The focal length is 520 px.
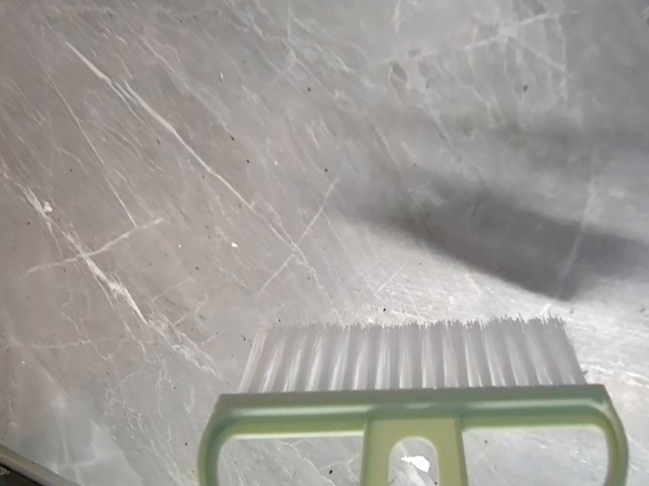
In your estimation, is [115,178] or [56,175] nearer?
[115,178]

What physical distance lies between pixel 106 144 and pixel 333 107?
0.447 ft

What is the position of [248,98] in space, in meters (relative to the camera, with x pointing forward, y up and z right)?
(0.230, 0.056, -0.029)

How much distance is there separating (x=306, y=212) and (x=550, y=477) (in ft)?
0.47

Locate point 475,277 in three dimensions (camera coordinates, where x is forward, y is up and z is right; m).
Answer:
(0.190, -0.013, 0.058)

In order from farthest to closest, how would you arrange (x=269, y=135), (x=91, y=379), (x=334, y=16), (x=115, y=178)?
1. (x=91, y=379)
2. (x=115, y=178)
3. (x=269, y=135)
4. (x=334, y=16)

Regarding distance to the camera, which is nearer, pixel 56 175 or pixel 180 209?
pixel 180 209

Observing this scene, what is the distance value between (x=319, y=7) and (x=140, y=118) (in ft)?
0.36

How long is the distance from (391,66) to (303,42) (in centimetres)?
3.9

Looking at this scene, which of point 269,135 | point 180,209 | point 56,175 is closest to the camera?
point 269,135

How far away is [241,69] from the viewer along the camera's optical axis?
0.750 feet

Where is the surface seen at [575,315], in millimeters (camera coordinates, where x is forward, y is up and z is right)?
(171, -24, 90)

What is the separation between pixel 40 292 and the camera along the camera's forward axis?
0.36m

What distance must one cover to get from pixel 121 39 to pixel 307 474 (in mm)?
216

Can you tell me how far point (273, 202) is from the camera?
9.30 inches

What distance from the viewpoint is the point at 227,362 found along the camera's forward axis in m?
0.28

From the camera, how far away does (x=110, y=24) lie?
0.27 metres

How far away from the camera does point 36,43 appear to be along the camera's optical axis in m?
0.30

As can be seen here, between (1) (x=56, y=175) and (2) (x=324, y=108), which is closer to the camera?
(2) (x=324, y=108)

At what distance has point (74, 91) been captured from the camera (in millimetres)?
291

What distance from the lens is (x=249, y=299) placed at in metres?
0.26

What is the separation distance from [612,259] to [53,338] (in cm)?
34.0

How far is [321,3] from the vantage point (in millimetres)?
201
